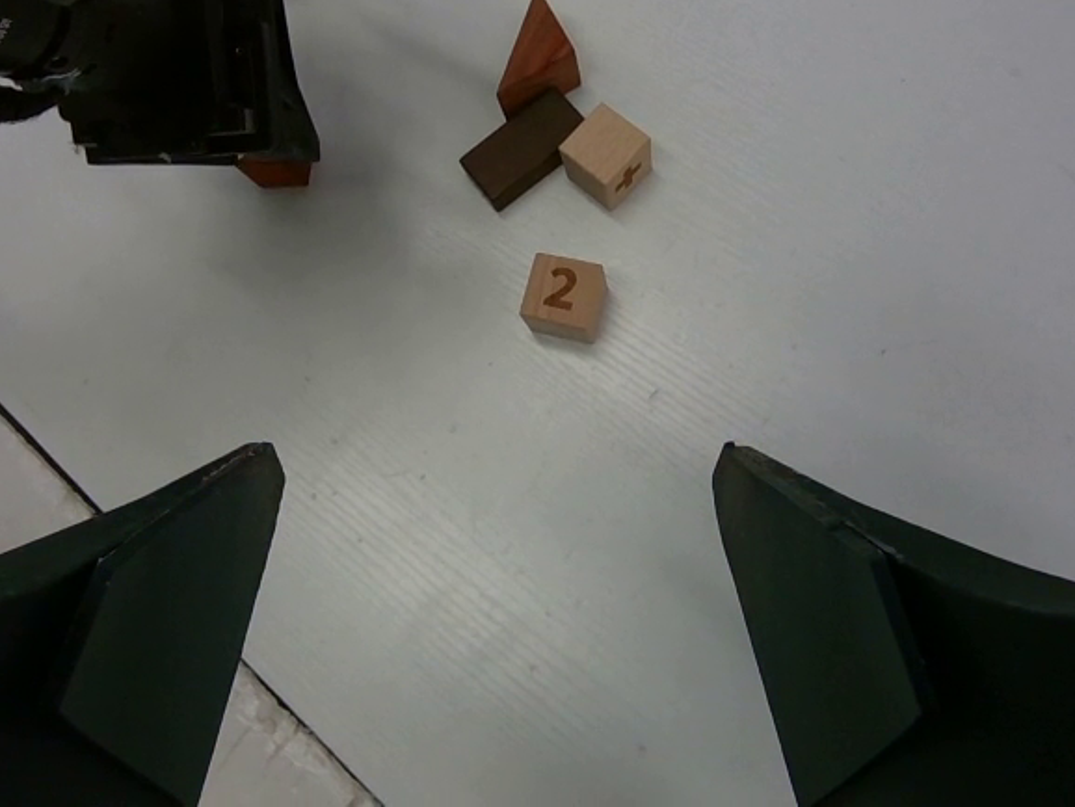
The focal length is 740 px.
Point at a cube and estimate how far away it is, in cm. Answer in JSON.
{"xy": [607, 151], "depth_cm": 32.4}
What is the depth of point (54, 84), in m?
0.24
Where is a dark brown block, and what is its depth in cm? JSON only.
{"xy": [517, 157], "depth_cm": 35.0}
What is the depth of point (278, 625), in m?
0.34
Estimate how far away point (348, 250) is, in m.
0.38
